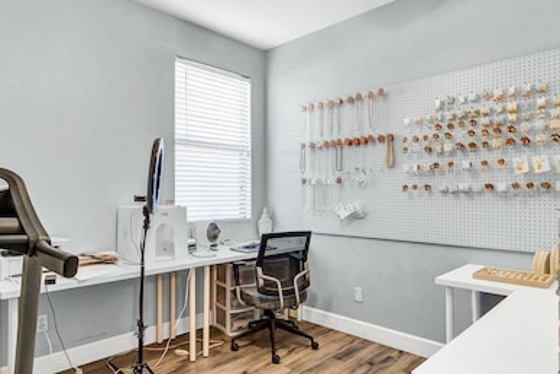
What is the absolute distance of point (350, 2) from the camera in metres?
3.10

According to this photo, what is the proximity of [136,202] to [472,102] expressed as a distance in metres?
2.65

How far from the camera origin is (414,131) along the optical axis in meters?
2.94

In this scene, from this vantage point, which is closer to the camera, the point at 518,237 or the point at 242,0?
the point at 518,237

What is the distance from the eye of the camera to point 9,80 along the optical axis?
2.53m

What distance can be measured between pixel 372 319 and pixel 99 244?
2294 mm

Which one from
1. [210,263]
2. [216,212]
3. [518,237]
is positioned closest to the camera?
[518,237]

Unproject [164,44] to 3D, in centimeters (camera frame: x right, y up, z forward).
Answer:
(-100, 122, 330)

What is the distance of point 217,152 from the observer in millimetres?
3744

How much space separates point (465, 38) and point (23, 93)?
308 centimetres

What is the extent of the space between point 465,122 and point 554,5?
2.75 ft

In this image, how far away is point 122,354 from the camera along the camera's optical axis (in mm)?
2973

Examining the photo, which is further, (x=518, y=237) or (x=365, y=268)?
(x=365, y=268)

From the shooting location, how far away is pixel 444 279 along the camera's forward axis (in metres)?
2.22

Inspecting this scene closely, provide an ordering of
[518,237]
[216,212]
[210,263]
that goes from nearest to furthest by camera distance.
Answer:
1. [518,237]
2. [210,263]
3. [216,212]

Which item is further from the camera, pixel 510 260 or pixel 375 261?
pixel 375 261

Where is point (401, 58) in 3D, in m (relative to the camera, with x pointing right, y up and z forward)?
(0.98, 1.03, 3.05)

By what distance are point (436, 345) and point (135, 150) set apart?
2801 millimetres

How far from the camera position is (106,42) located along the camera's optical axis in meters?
2.97

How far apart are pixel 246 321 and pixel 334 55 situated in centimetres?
260

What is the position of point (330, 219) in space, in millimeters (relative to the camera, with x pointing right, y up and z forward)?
(475, -309, 3515)

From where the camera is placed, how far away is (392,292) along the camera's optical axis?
120 inches

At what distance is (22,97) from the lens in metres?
2.58
